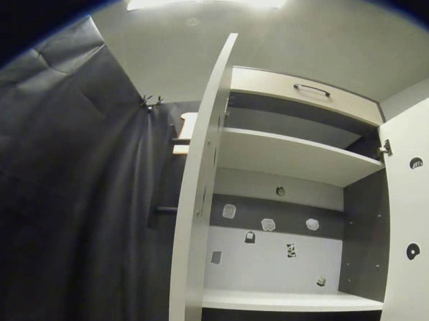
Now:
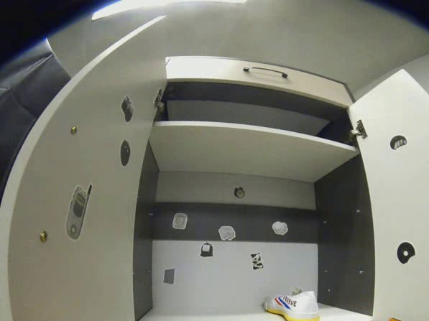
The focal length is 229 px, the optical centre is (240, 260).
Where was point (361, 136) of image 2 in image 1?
[387, 154]
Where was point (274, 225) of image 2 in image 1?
[308, 222]
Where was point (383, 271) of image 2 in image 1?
[395, 265]
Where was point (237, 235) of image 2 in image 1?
[276, 227]
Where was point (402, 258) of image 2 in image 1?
[410, 256]
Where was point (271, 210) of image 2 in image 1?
[306, 208]
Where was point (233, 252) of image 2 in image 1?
[272, 241]
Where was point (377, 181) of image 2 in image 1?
[396, 193]
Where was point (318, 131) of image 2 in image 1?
[350, 143]
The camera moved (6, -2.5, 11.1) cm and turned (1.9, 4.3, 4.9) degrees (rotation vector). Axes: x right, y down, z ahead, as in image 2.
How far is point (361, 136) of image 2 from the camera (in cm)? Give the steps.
Same point in image 1: (387, 154)
Lens distortion: too large to triangulate
Depth ~ 41.3 cm
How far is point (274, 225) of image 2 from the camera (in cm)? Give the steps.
Same point in image 1: (308, 222)
Lens distortion: too large to triangulate
Depth ~ 64.5 cm
